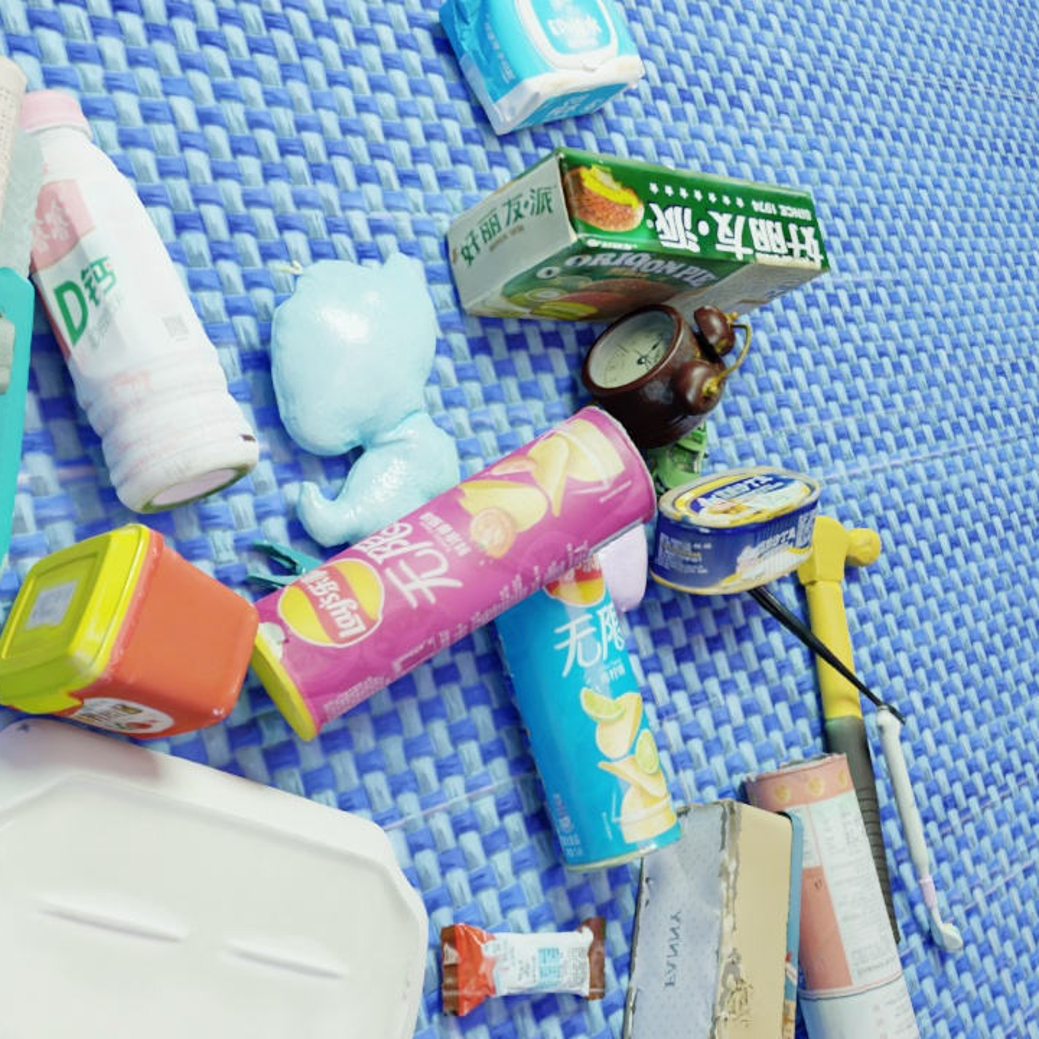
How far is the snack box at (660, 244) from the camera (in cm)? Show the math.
Opposite edges: (446, 234), (822, 234)
Actual size across the line of sight ≈ 24.1 cm
Size in the image = 822 - 446 = 376 px
Focal length ≈ 1320 px
Depth = focal length × actual size / size in the image = 1320 × 24.1 / 376 = 84.6 cm
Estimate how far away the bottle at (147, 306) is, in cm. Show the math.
Opposite edges: (25, 94), (211, 493)
Actual size across the line of sight ≈ 20.6 cm
Size in the image = √((211 - 25)² + (493 - 94)²) = 440 px
Depth = focal length × actual size / size in the image = 1320 × 20.6 / 440 = 61.8 cm
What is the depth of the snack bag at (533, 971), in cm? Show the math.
Opposite edges: (440, 971), (605, 963)
Actual size across the line of sight ≈ 8.7 cm
Size in the image = √((605 - 440)² + (971 - 963)²) = 165 px
Depth = focal length × actual size / size in the image = 1320 × 8.7 / 165 = 69.6 cm
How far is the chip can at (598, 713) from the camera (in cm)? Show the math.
Opposite edges: (546, 586), (627, 862)
Actual size across the line of sight ≈ 16.1 cm
Size in the image = √((627 - 546)² + (862 - 586)²) = 288 px
Depth = focal length × actual size / size in the image = 1320 × 16.1 / 288 = 73.8 cm
